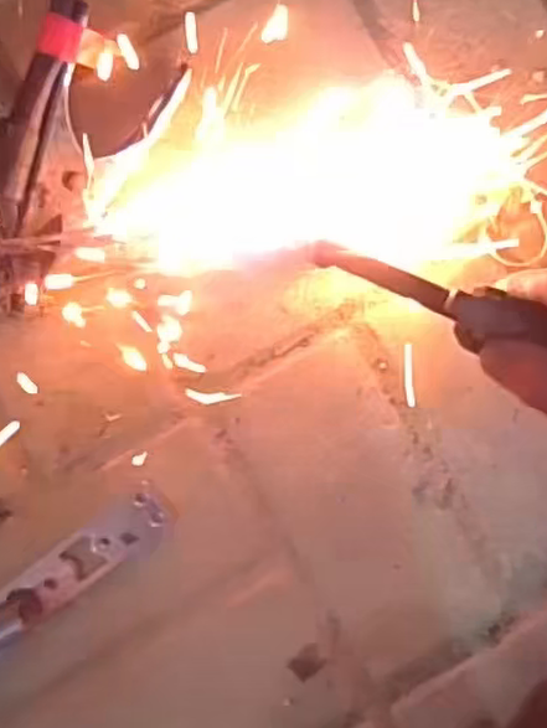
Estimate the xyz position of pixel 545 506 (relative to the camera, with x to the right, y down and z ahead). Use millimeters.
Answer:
(160, 82, 473)

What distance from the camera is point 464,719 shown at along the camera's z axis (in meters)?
0.473

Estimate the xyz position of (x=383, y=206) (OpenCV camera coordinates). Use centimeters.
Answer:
(6.5, -9.4, 46.7)

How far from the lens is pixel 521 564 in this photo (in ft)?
1.553

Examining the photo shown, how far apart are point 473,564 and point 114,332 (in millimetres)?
246

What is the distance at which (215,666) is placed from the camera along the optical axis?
1.531ft

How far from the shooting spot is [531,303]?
0.324 metres

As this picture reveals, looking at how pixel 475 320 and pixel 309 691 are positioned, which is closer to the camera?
pixel 475 320

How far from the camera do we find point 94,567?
1.520 ft

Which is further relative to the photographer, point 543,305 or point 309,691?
point 309,691

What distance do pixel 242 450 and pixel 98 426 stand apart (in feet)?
0.271

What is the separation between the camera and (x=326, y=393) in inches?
18.42

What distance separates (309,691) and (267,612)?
0.050 metres

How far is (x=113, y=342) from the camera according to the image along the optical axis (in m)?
0.458

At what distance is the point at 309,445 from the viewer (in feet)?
1.538

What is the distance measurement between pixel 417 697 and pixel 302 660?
71 mm

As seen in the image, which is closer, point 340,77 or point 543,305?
point 543,305

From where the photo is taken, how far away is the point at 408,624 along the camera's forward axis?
47.1 centimetres

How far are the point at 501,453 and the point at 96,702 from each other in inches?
10.66

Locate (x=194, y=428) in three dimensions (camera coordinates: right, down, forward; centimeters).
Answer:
(-4.5, 3.6, 46.5)

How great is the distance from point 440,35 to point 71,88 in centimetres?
21.5
